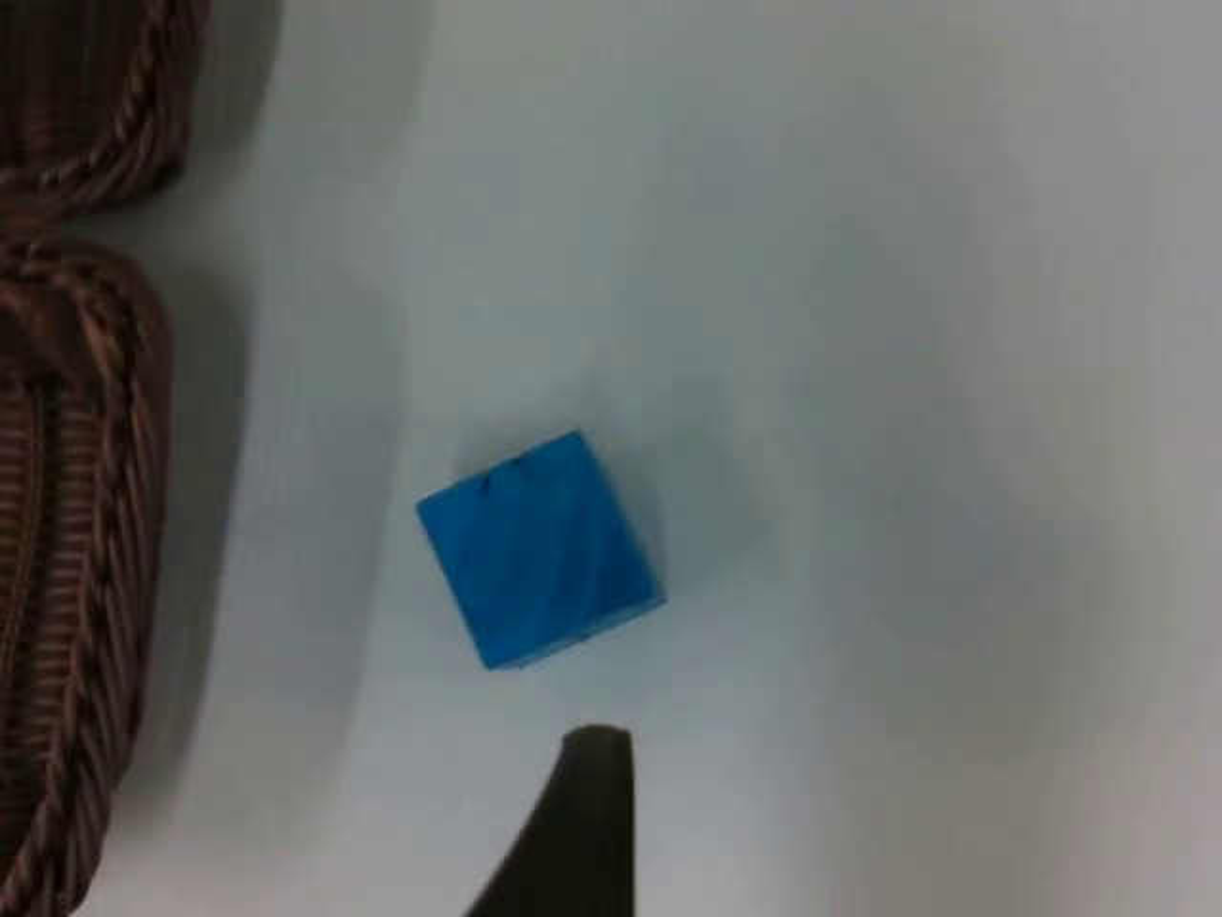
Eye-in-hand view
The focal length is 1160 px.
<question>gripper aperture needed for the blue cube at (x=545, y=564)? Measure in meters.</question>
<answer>about 0.048 meters</answer>
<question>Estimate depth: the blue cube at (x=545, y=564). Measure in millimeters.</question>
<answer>about 302 millimeters</answer>
